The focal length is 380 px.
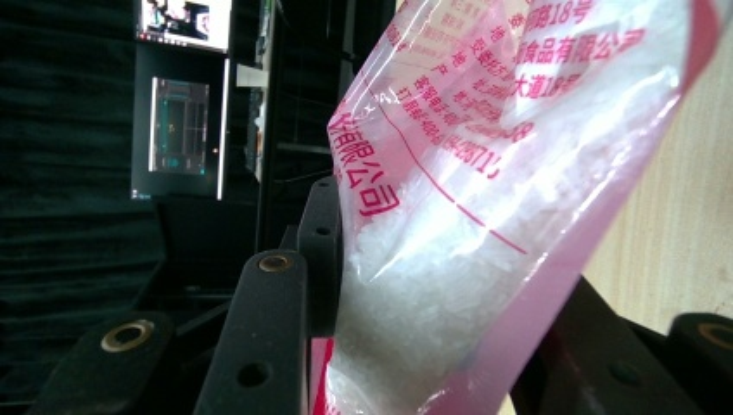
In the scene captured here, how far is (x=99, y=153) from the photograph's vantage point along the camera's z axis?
189.0 cm

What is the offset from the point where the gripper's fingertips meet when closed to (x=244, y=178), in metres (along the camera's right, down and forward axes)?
(-0.563, -0.135, 1.609)

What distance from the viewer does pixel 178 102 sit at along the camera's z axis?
62.64 inches

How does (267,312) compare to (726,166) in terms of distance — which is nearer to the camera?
(267,312)

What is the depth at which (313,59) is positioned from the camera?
175.9cm

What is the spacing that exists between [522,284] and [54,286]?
2.539 meters

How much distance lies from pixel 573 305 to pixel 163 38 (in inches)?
72.15

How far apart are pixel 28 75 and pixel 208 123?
97.2 centimetres

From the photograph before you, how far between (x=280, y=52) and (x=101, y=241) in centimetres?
152.1

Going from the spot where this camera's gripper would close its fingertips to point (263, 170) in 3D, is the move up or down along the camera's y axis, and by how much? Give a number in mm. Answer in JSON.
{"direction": "up", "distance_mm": 123}

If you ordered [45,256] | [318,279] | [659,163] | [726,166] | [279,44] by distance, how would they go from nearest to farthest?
[318,279], [726,166], [659,163], [279,44], [45,256]

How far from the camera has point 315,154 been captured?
5.392 feet

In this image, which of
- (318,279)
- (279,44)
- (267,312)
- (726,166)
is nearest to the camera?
(267,312)

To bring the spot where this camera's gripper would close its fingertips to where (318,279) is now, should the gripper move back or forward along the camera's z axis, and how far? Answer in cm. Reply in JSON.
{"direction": "back", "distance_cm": 3.0}

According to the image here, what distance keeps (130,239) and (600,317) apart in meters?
2.329

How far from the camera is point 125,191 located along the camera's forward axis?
6.382 feet

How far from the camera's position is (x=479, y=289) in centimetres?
6.0

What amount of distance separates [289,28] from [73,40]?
4.430 ft

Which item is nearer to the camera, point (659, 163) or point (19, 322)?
point (659, 163)

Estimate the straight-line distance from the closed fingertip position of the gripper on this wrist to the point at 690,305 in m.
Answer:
0.154

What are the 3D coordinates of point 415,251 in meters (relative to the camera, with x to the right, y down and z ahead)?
(0.009, 0.008, 0.070)

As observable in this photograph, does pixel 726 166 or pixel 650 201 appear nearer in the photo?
pixel 726 166

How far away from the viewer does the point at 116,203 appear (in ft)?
6.388

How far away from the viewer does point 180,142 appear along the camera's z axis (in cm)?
162.6

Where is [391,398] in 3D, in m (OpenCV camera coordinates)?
(0.005, 0.037, 0.071)

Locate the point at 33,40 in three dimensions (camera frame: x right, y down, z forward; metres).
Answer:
(-1.564, -0.786, 1.758)

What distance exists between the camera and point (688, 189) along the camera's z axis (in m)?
0.172
